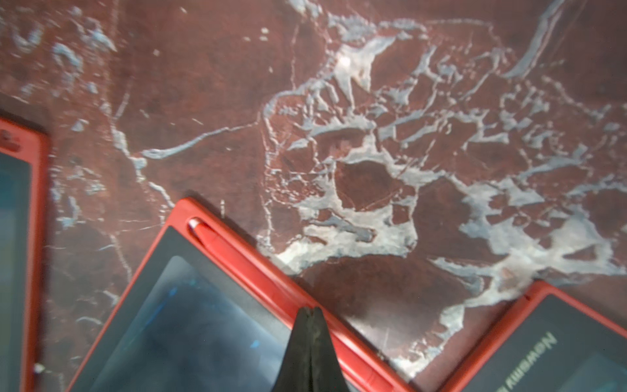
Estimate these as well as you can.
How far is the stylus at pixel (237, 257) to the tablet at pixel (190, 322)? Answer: Roughly 4.3 centimetres.
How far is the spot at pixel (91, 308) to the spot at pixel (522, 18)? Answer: Roughly 23.5 centimetres.
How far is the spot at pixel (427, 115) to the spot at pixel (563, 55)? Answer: Roughly 4.7 centimetres.
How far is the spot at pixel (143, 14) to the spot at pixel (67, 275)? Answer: Roughly 13.6 centimetres.
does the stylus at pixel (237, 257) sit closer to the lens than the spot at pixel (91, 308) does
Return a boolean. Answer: True
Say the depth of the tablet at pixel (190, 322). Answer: Roughly 11.1 centimetres.
